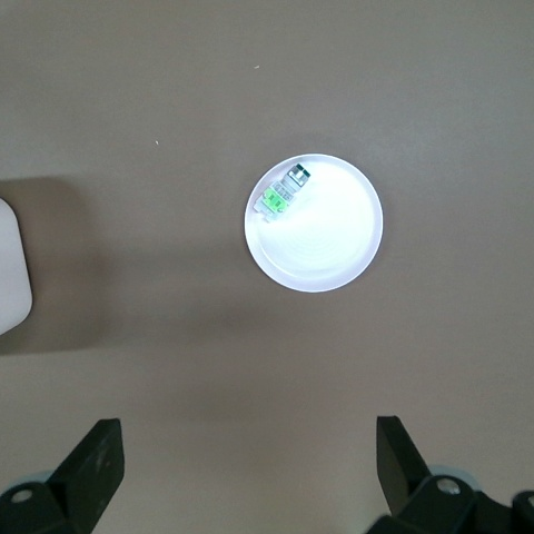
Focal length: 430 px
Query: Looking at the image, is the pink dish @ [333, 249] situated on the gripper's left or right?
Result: Right, I think.
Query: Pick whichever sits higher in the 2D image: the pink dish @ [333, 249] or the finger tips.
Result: In the 2D image, the pink dish @ [333, 249] appears higher than the finger tips.
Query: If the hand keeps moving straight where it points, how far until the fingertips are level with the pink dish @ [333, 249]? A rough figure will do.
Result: The pink dish @ [333, 249]: 44 centimetres.
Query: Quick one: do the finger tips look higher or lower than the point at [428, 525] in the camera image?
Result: In the camera image, the finger tips appear higher than the point at [428, 525].
